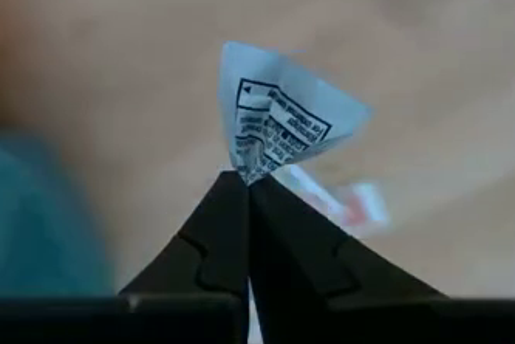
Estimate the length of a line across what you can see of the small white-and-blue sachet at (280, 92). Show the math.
Actual size ≈ 2.4 cm
Endpoints: (262, 48), (307, 157)
Apparent size = √((307 − 262)² + (157 − 48)²) = 118 px
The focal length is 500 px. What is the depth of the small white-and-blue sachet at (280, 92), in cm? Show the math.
Distance = focal length × actual size ÷ apparent size = 500 × 2.4 ÷ 118 = 10.2 cm
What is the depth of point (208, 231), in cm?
7.5
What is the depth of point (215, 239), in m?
0.073
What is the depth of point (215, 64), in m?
0.260
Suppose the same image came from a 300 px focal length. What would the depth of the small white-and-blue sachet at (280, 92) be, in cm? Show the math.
Distance = focal length × actual size ÷ apparent size = 300 × 2.4 ÷ 118 = 6.1 cm
